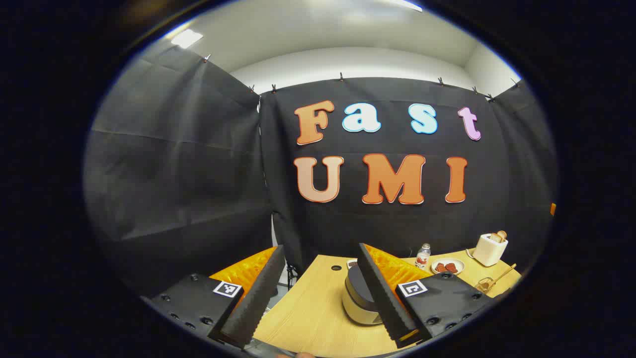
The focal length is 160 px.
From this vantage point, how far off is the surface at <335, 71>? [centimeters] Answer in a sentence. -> The camera is 90 cm from the surface at <335, 71>.
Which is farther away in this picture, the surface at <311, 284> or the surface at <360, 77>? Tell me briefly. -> Probably the surface at <360, 77>.
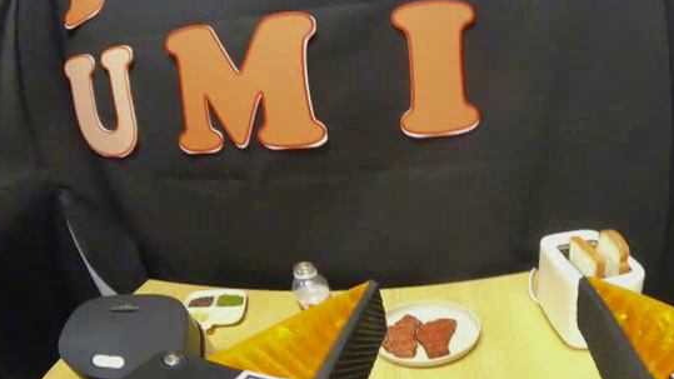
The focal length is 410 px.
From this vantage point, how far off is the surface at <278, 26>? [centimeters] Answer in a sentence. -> The camera is 74 cm from the surface at <278, 26>.
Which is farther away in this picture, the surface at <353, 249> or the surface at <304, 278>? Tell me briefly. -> Probably the surface at <353, 249>.
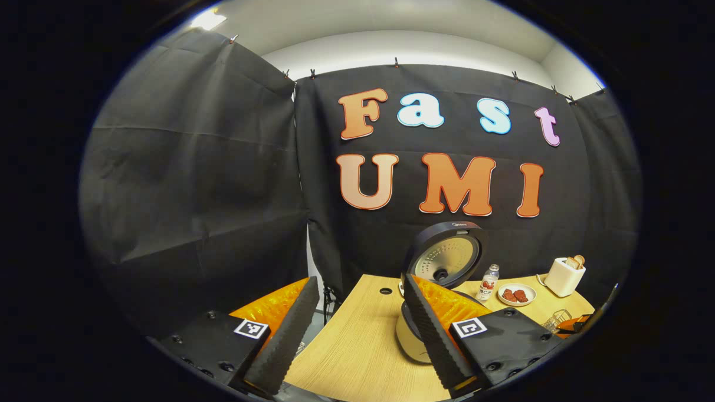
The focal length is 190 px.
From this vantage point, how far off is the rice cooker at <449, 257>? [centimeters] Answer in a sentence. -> The camera is 42 cm from the rice cooker at <449, 257>.
